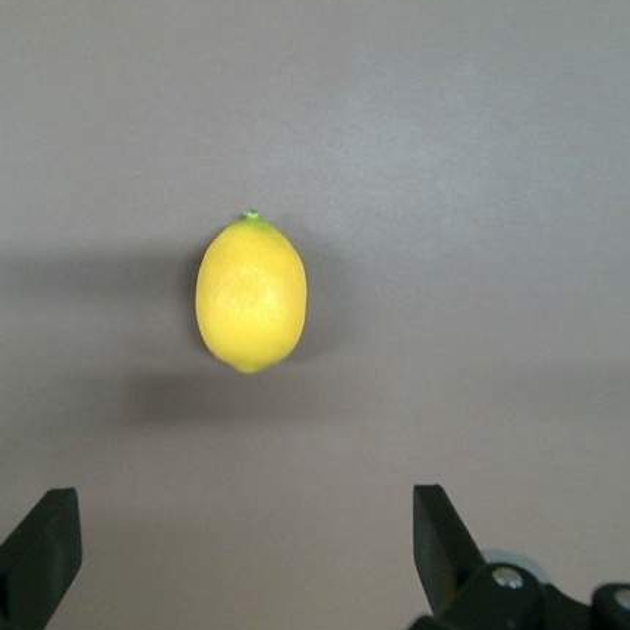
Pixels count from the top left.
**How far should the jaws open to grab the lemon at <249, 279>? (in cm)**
7.2 cm.

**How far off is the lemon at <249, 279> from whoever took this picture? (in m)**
0.304 m.

